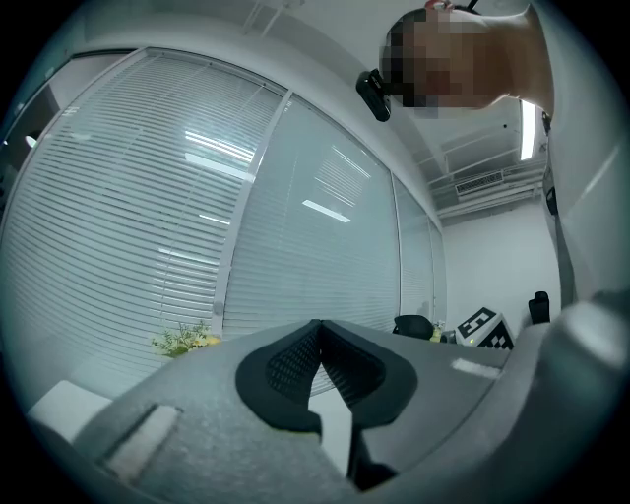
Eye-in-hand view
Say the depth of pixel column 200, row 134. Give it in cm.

Roughly 39.3 centimetres

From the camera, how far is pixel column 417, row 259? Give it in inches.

Roughly 49.8 inches

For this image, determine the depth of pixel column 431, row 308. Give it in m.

Roughly 1.406 metres

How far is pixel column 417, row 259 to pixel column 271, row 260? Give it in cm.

Roughly 136.8 centimetres

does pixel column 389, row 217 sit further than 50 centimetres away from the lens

Yes

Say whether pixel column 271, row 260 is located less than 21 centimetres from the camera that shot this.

No

